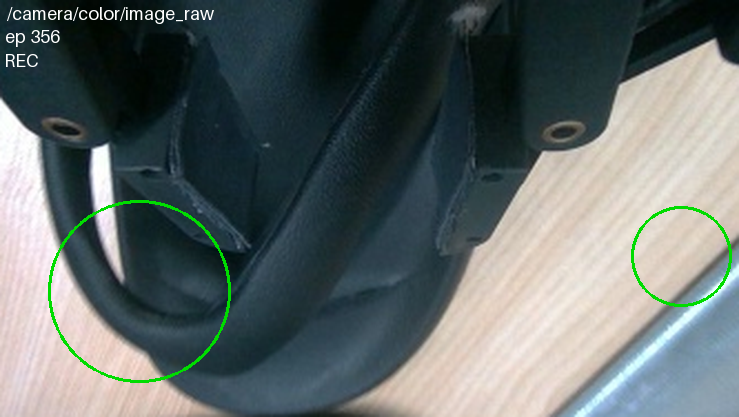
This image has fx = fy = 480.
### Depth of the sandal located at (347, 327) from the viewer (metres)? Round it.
0.17 m

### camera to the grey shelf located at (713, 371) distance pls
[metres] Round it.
0.20 m

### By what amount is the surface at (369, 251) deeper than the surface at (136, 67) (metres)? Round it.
0.08 m

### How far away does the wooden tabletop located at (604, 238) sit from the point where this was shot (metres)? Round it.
0.17 m

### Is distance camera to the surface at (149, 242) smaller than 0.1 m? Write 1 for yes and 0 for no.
0

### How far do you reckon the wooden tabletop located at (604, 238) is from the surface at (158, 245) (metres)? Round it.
0.16 m

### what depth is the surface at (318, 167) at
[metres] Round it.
0.09 m

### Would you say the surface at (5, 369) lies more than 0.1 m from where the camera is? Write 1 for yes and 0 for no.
1

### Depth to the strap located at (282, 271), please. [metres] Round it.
0.09 m

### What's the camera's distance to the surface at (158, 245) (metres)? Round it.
0.16 m

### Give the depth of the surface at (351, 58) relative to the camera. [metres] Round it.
0.11 m

